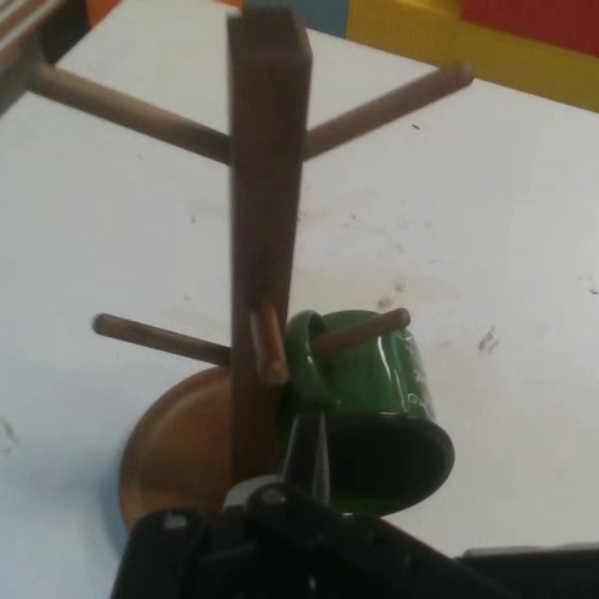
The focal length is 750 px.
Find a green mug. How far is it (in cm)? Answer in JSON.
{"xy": [389, 456], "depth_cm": 37.2}
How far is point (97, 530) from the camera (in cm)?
42.9
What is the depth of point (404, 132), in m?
0.676
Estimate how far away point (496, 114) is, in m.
0.708
